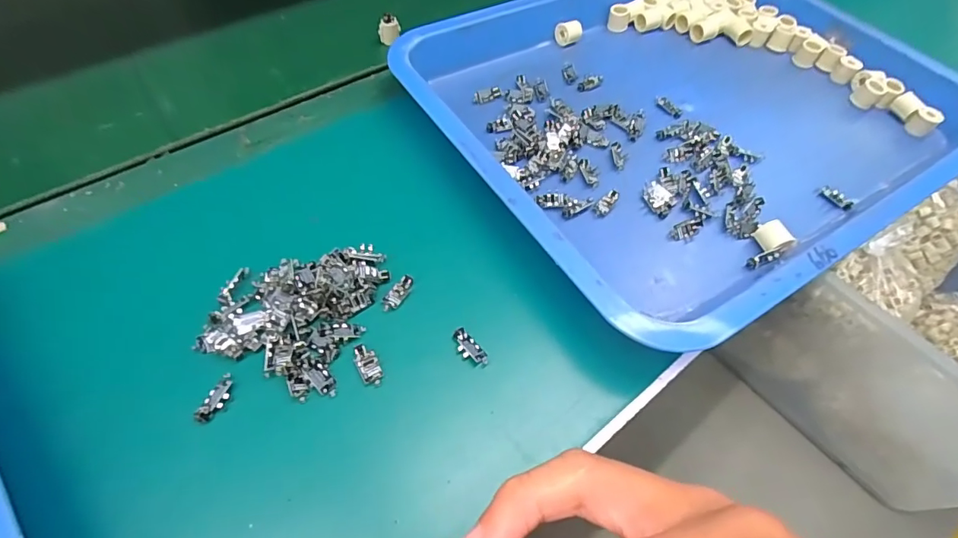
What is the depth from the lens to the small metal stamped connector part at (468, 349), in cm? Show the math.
Opposite edges: (454, 331), (485, 365)
Real size across the view ≈ 2.7 cm
Apparent size = sqrt((485 - 454)^2 + (365 - 331)^2) = 46 px
Focal length ≈ 490 px
Distance = focal length * real size / apparent size = 490 * 2.7 / 46 = 28.8 cm
